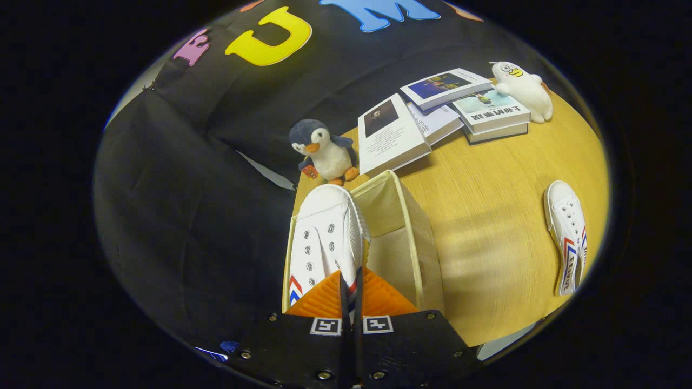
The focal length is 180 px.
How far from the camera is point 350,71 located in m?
0.474

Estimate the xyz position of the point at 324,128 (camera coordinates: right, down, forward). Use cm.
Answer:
(-6.5, -20.3, 39.3)

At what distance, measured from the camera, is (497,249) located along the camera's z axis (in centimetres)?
21.0

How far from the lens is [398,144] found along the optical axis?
335 mm

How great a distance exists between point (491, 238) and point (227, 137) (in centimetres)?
111.7

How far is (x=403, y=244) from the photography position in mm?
325

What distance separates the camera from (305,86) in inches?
20.93

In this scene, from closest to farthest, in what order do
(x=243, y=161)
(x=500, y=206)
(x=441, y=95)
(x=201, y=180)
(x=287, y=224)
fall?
1. (x=500, y=206)
2. (x=441, y=95)
3. (x=201, y=180)
4. (x=243, y=161)
5. (x=287, y=224)

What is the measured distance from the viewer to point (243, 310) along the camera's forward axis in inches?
22.69

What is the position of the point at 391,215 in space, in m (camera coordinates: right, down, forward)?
(0.065, 0.026, 0.280)

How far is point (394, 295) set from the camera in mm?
97

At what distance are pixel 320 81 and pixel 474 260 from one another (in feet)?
2.517

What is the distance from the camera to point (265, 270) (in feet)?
2.531

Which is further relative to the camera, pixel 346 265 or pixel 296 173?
pixel 296 173

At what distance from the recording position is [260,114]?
24.82 inches

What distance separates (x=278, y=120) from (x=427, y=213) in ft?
2.417

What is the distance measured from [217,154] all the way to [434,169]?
0.952 metres

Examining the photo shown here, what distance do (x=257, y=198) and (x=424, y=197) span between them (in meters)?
0.812

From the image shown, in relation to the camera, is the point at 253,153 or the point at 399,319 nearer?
the point at 399,319

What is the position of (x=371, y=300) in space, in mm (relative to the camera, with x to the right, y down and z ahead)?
(12, 70, 94)

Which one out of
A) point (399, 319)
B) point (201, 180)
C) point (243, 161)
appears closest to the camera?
point (399, 319)

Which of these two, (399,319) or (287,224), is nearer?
(399,319)

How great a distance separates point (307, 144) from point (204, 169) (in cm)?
64.8
